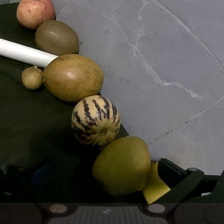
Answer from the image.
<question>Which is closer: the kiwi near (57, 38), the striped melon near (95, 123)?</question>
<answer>Looks like the striped melon.</answer>
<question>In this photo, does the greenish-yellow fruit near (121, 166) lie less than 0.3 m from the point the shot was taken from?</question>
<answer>Yes</answer>
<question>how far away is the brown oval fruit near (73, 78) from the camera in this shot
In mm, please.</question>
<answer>About 164 mm from the camera.</answer>
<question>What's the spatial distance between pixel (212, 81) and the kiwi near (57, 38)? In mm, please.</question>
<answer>Estimated: 184 mm.</answer>
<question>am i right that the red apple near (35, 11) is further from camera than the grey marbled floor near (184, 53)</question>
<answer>Yes</answer>
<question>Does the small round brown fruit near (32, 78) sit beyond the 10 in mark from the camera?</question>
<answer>No</answer>
